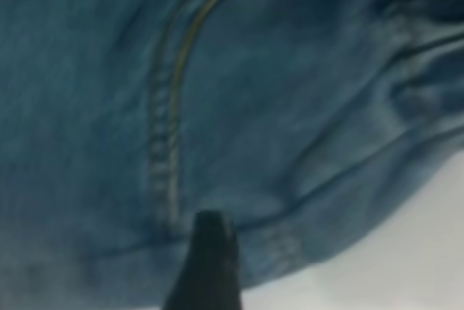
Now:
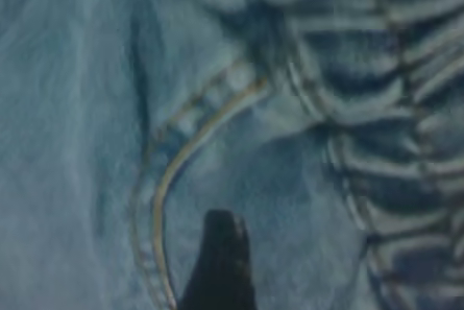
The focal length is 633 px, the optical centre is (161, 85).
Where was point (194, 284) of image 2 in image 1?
on the gripper
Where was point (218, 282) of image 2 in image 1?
on the gripper
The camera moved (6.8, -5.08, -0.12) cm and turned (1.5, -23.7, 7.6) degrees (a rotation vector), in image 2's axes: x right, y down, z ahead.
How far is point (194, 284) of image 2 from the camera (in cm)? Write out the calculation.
Match in image 1: it moves with the camera, so can't triangulate
Depth ≈ 9.6 cm
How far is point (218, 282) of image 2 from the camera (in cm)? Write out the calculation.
Match in image 1: it moves with the camera, so can't triangulate
Depth ≈ 9.6 cm
